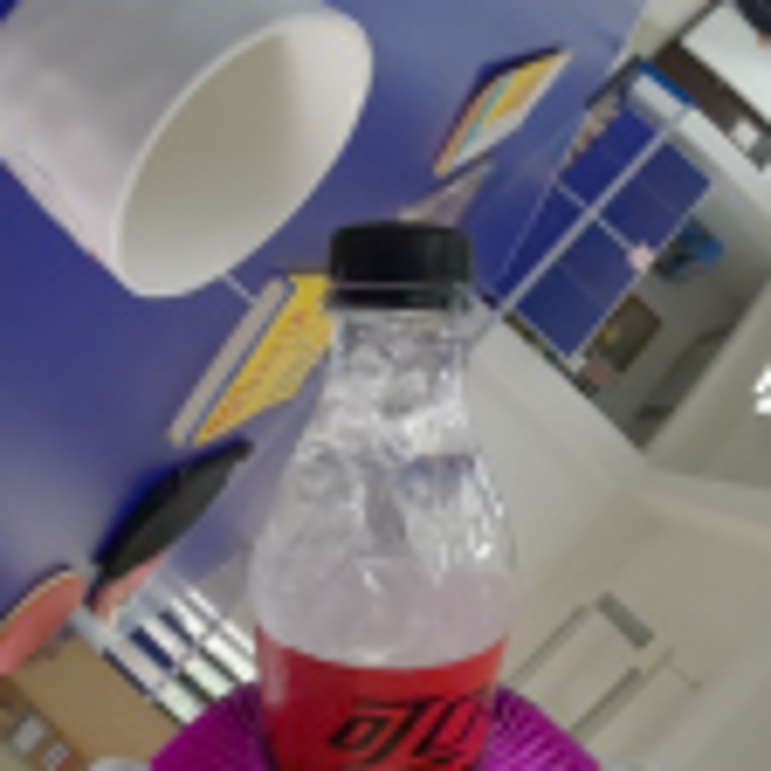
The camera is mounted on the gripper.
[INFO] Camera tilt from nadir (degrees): 86°
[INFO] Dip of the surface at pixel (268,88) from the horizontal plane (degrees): 38°
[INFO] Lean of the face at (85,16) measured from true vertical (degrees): 1°
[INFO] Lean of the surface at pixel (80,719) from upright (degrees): 0°
